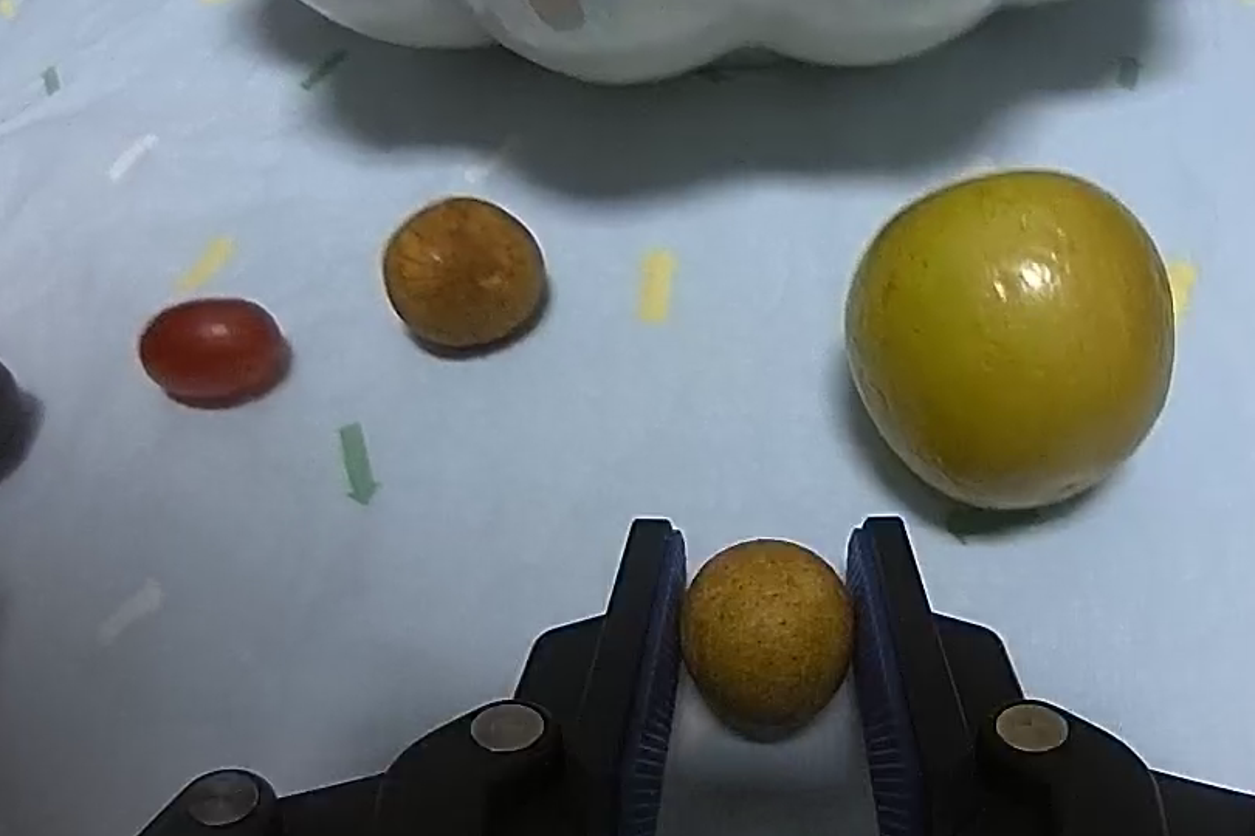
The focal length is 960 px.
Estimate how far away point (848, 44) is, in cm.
16.4
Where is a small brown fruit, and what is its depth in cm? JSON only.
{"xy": [460, 267], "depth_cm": 15.1}
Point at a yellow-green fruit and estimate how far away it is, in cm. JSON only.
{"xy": [1012, 308], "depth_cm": 11.6}
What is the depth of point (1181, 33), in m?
0.21
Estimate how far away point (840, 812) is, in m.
0.11
